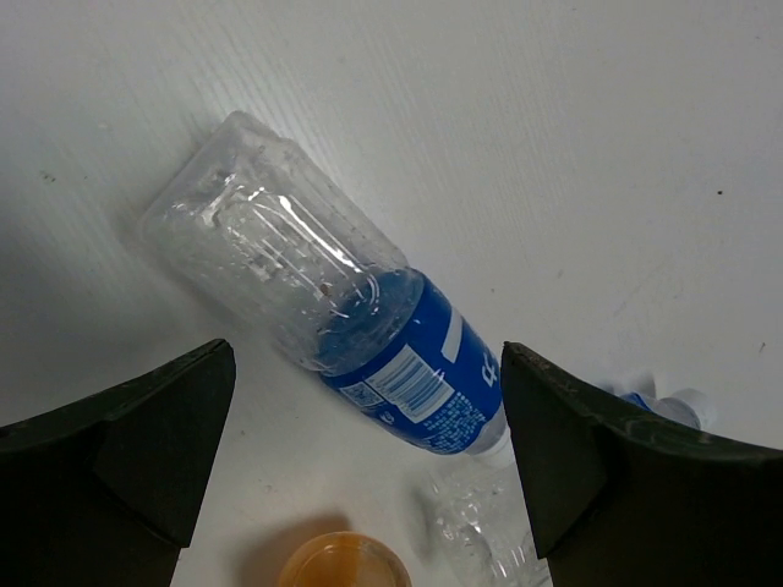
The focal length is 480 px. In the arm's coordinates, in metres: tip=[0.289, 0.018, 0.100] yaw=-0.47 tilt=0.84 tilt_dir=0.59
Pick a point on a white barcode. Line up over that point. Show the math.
White barcode: pixel (409, 384)
Where the gripper would land: (283, 305)
Error right in the image ≈ 0.032 m
Error up in the image ≈ -0.024 m
Image right, in the arm's axes = (cos(yaw), sin(yaw)) = (cos(-0.47), sin(-0.47)) = (0.892, -0.453)
Image up, in the arm's axes = (-sin(yaw), cos(yaw)) = (0.453, 0.892)
Move = error right * image right + error up * image up = 0.032 * (0.892, -0.453) + (-0.024) * (0.453, 0.892) = (0.018, -0.036) m
New position = tip + move = (0.289, 0.018) + (0.018, -0.036) = (0.307, -0.018) m
Length of the move = sqrt(0.018^2 + (-0.036)^2) = 0.040 m
Lined up before moving (within 0.02 m)? 0.040 >= 0.02, so no
